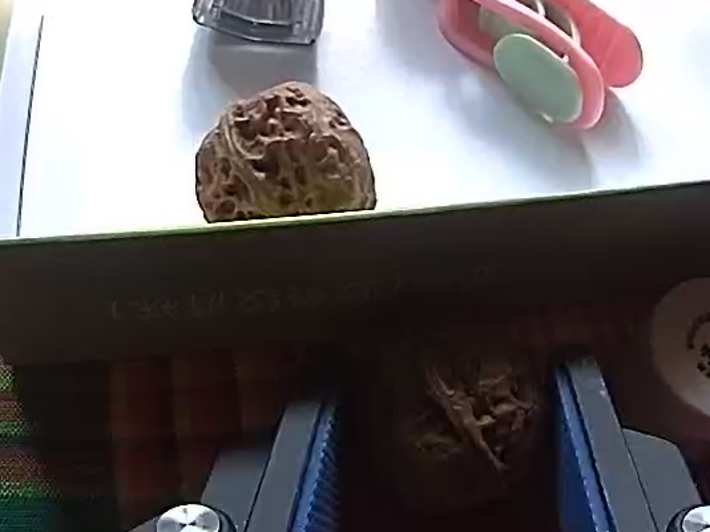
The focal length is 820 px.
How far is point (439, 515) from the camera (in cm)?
11.9
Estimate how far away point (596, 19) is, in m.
0.175
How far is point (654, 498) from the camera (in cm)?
8.4
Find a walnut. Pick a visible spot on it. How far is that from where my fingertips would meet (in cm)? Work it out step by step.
Where the fingertips would meet: at (443, 377), depth ≈ 13.1 cm
Walnut: at (286, 150), depth ≈ 12.1 cm
Ahead = object depth - fingertip depth = 12.1 - 13.1 = -1.0 cm
Right of the fingertips ≈ -2.3 cm
Down from the fingertips ≈ -3.7 cm
Distance = √(ahead² + right² + down²) = √((-1.0)² + (-2.3)² + (-3.7)²) = 4.5 cm
